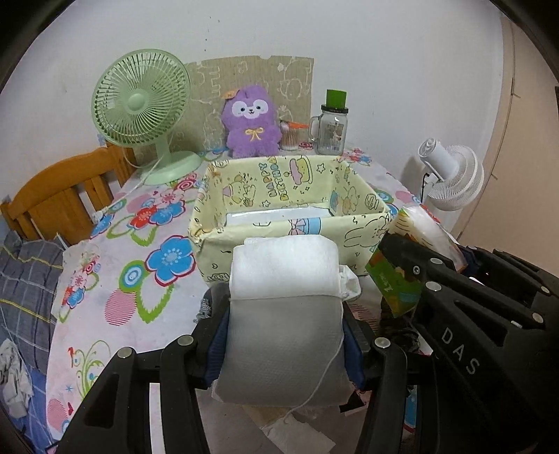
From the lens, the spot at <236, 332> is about 3.6 inches away.
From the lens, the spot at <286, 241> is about 4.3 inches away.
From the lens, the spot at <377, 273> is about 5.7 inches away.
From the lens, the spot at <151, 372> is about 2.4 inches away.
